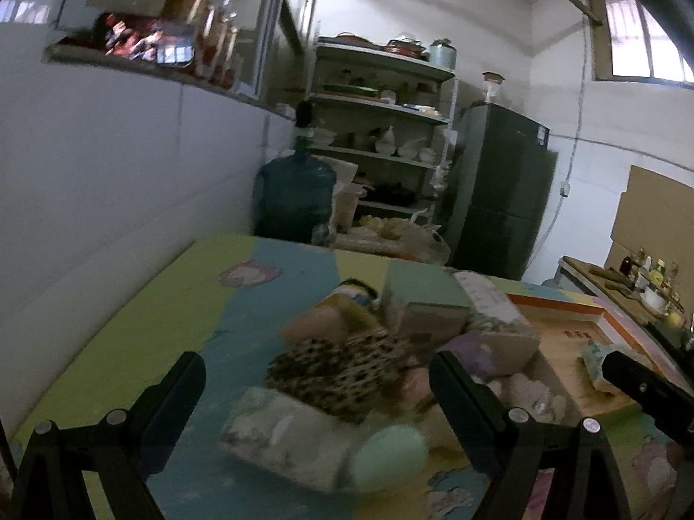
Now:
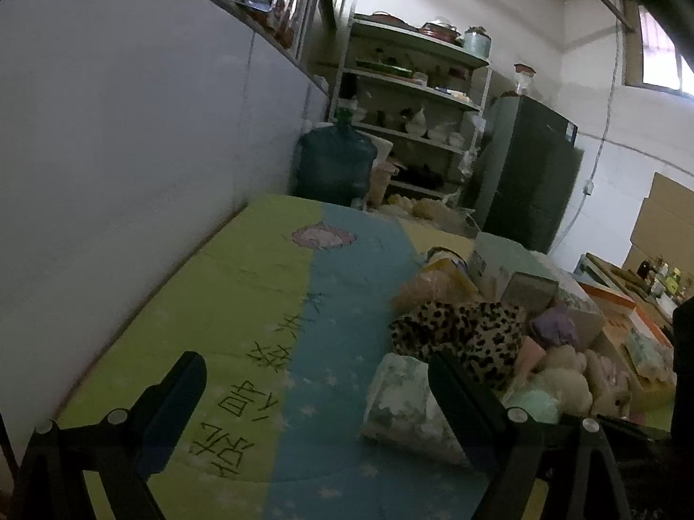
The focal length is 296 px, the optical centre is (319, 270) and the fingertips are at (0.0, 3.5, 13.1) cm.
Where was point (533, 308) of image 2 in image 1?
[442, 335]
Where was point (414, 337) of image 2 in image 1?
[293, 371]
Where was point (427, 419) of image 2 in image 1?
[270, 444]
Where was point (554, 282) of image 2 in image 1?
[464, 308]
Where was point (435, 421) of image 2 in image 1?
[279, 446]
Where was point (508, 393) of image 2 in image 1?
[365, 428]
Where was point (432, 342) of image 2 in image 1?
[305, 375]
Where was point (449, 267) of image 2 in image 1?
[343, 301]
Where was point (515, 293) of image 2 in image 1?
[414, 322]
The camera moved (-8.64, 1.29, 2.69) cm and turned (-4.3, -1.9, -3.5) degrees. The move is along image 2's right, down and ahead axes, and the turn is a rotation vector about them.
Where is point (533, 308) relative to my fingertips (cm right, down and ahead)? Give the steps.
Same point in image 1: (442, 335)
Lens distortion: too large to triangulate
Depth ≈ 22.8 cm
Right of the camera ≈ 20.6 cm
Down from the camera ≈ 3.7 cm
Offset = (right, down, depth) - fingertips = (20.6, 3.7, 22.8) - (0.0, 3.5, 13.1) = (20.6, 0.2, 9.7) cm
Would the fingertips close on that exact spot? no
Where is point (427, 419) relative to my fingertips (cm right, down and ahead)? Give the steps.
Same point in image 1: (270, 444)
Lens distortion: too large to triangulate
Depth ≈ 13.2 cm
Right of the camera ≈ 5.6 cm
Down from the camera ≈ 7.8 cm
Offset = (right, down, depth) - fingertips = (5.6, 7.8, 13.2) - (0.0, 3.5, 13.1) = (5.6, 4.3, 0.1) cm
Would the fingertips close on that exact spot? no
